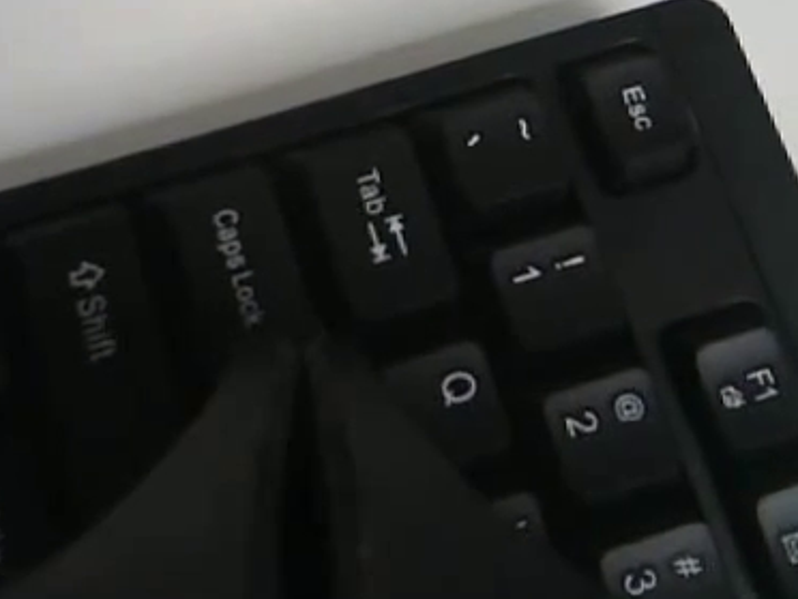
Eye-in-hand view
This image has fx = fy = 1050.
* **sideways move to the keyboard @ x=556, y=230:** right by 0.034 metres
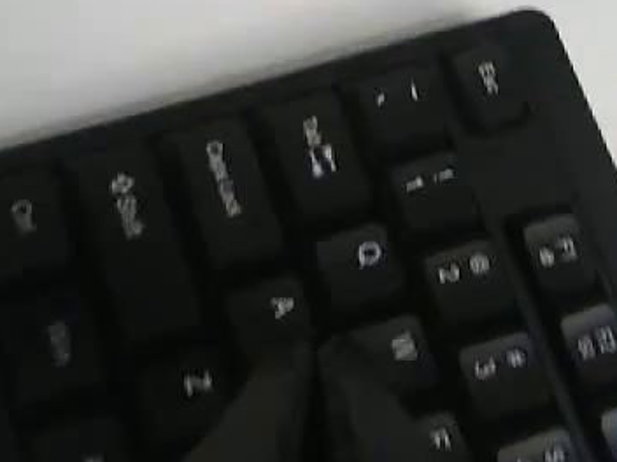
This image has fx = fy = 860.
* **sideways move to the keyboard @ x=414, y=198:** right by 0.021 metres
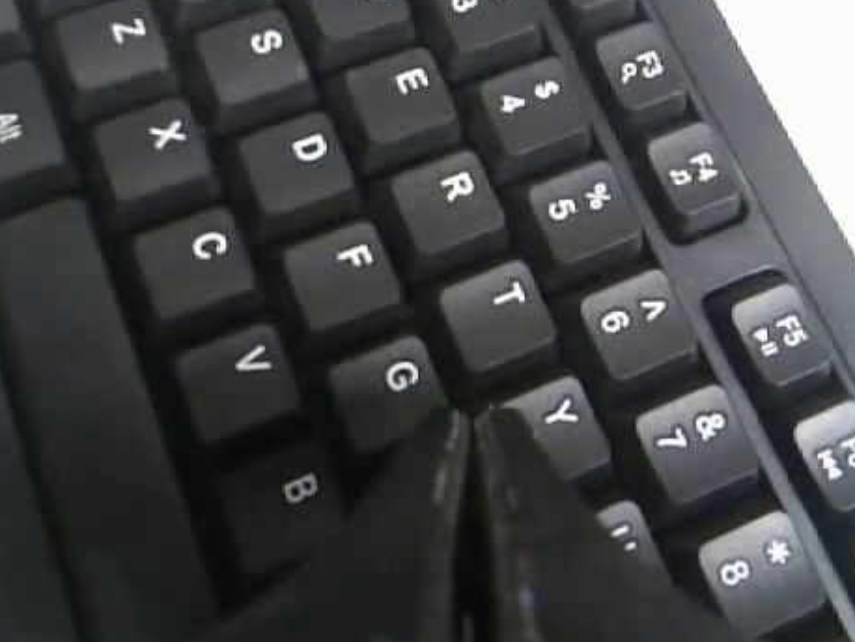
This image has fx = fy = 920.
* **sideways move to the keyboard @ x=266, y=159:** left by 0.030 metres
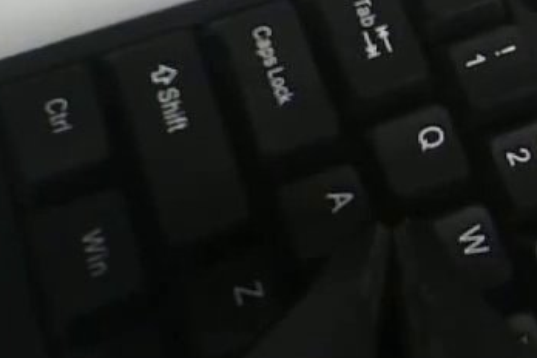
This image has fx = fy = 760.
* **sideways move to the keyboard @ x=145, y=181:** left by 0.041 metres
